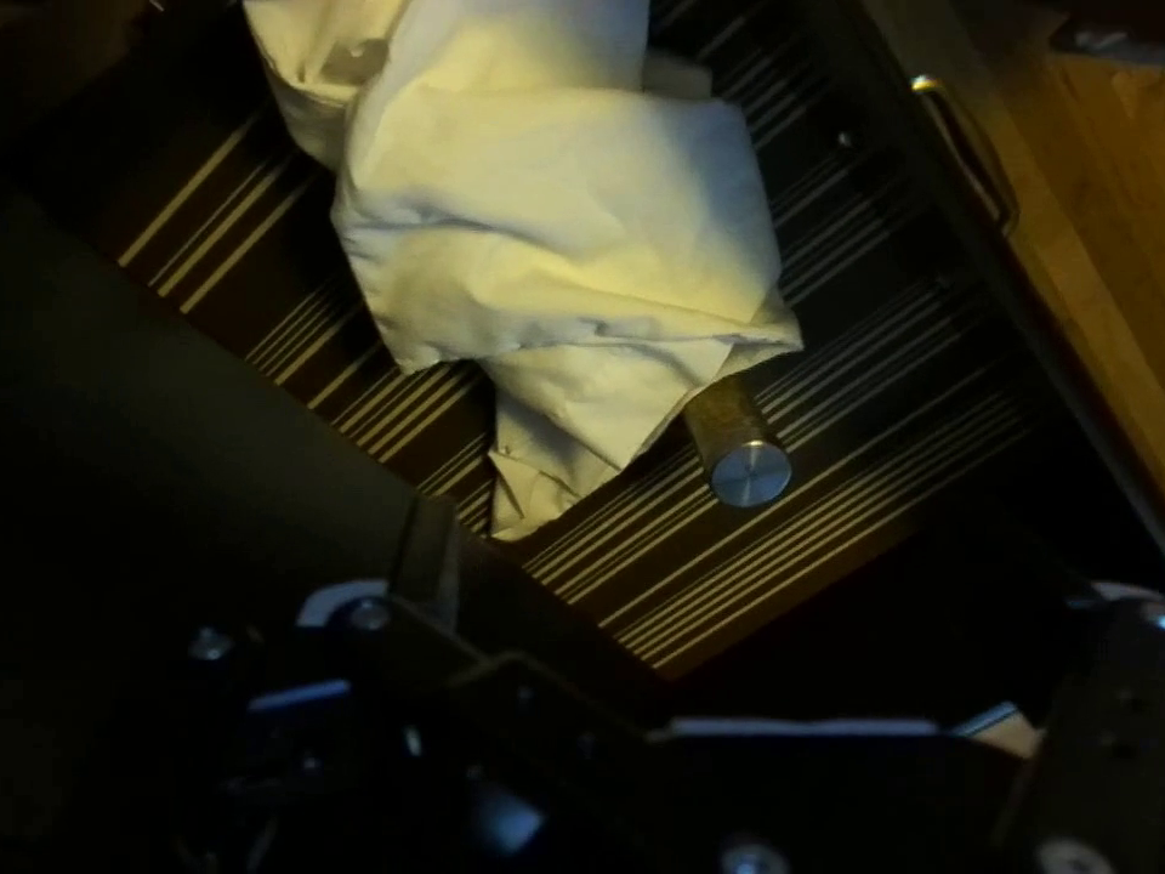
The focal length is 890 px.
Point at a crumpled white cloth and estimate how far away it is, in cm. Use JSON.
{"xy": [566, 220], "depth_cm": 40.5}
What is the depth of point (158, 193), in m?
0.459
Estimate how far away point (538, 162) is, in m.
0.389
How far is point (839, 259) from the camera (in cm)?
51.6
